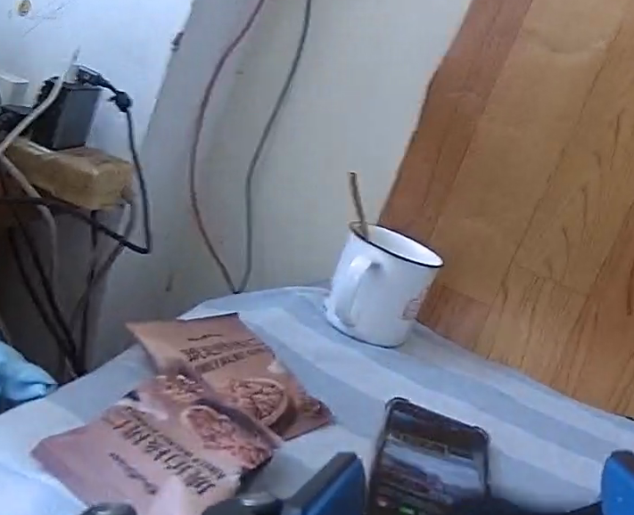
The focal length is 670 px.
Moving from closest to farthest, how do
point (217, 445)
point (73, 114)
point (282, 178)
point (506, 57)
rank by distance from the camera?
point (217, 445) → point (73, 114) → point (506, 57) → point (282, 178)

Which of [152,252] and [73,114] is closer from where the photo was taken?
[73,114]

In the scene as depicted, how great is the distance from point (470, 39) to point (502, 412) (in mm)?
352

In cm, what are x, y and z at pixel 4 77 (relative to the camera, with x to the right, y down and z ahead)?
(-28.7, -16.0, 53.7)

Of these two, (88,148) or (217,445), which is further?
(88,148)

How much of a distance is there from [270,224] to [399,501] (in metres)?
0.404

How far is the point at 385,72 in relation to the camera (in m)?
0.646

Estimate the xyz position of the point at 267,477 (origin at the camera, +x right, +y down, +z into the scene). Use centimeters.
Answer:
(-2.9, 11.3, 33.6)

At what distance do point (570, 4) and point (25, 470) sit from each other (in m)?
0.586

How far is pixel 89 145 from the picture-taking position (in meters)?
0.571

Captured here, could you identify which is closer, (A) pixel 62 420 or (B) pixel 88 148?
(A) pixel 62 420

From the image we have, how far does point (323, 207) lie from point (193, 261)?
160mm

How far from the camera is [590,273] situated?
633 millimetres

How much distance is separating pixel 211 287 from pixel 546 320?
1.184 ft

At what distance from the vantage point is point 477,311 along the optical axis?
26.45 inches

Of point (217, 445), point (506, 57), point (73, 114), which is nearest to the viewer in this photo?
point (217, 445)

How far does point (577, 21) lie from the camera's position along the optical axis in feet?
1.899

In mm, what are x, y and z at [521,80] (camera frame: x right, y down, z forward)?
(189, -173, 606)

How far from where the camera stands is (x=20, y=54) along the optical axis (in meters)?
0.588

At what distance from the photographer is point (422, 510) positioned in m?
0.348

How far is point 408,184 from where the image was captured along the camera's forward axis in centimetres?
66.0

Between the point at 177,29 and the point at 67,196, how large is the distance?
16.8 centimetres

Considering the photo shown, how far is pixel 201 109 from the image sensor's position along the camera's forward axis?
64.6cm
